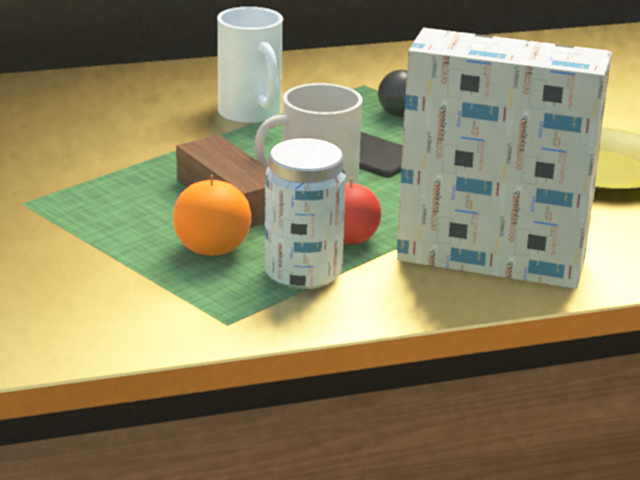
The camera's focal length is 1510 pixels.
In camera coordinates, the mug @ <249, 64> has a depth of 5.5 ft.
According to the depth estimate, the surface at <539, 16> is 7.0 ft from the camera.
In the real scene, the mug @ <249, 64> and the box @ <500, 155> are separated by 1.4 ft, point to point.
